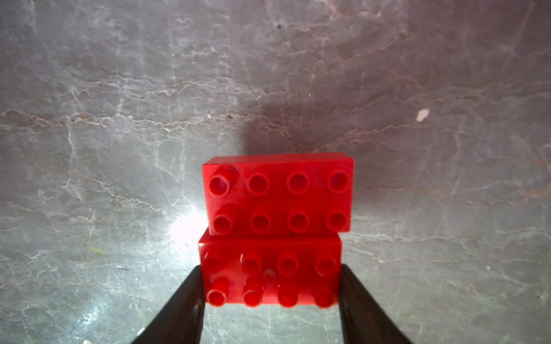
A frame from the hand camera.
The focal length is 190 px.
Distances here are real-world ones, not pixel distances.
Input: Could you work out the distance between the spot at pixel (115, 60) and the spot at pixel (204, 148)?
Output: 0.066 metres
Input: For this image, determine the depth of the spot at pixel (267, 182).
Output: 0.081 metres
Input: Assess if the spot at pixel (176, 144) is at a larger distance from the camera than the spot at pixel (287, 229). (Y/N)
Output: Y
Input: I need to know which is nearer the camera, the spot at pixel (335, 257) or the spot at pixel (204, 148).
Output: the spot at pixel (335, 257)
Input: Distance, the spot at pixel (335, 257) to the spot at pixel (287, 229)?
Output: 0.024 metres
